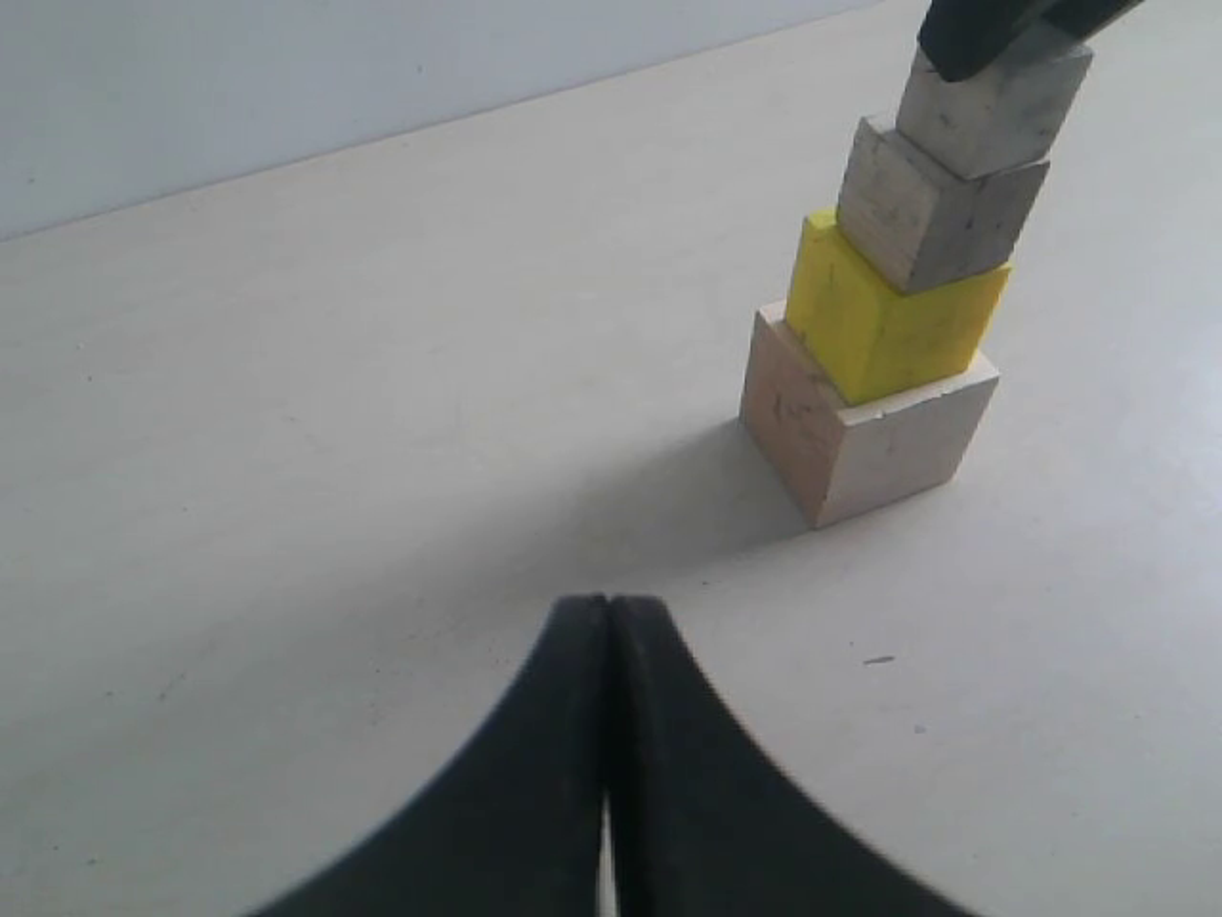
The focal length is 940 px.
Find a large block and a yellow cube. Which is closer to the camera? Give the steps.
Large block: pixel (846, 459), depth ≈ 41.6 cm
Yellow cube: pixel (884, 342), depth ≈ 37.7 cm
Depths: 37.7 < 41.6
Closer: yellow cube
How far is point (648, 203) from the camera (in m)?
0.621
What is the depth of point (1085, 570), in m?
0.443
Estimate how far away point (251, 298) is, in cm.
56.5
